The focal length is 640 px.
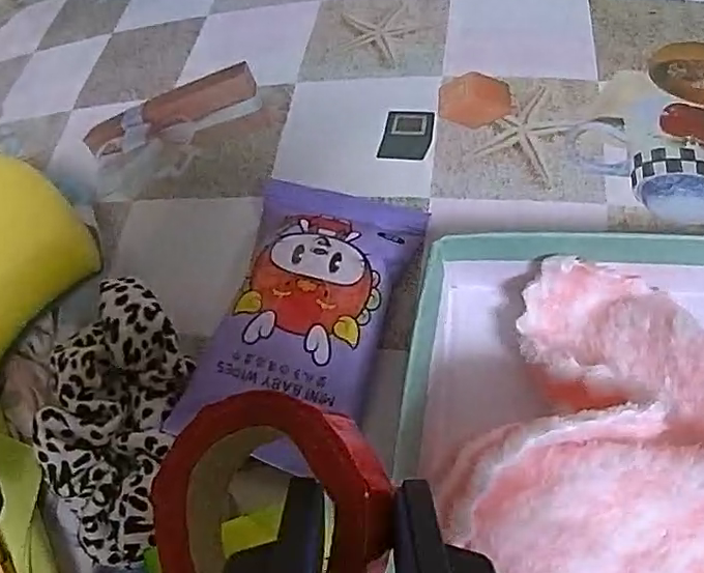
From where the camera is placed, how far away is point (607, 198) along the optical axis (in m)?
0.221

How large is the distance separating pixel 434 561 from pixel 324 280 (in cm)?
13.1

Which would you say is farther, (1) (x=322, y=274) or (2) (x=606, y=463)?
(1) (x=322, y=274)

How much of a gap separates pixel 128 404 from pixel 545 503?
143 mm

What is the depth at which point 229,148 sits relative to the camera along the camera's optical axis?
275 mm

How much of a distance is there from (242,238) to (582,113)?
0.146 meters

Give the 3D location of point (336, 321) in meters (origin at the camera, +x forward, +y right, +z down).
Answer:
(0.208, -0.005, 0.012)

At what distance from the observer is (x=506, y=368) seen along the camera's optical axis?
19.7 centimetres

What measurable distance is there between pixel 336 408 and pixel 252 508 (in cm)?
4.5

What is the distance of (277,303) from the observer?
211 mm

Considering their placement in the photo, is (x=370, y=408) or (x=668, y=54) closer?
(x=370, y=408)

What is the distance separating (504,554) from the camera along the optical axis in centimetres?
12.8

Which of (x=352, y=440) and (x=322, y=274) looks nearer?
(x=352, y=440)

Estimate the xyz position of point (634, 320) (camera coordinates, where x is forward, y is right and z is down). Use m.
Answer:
(0.182, 0.087, 0.010)

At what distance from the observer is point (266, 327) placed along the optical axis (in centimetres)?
20.8

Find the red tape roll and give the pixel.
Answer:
(272, 481)

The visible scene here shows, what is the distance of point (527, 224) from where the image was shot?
0.224 m

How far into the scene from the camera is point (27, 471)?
0.204 m
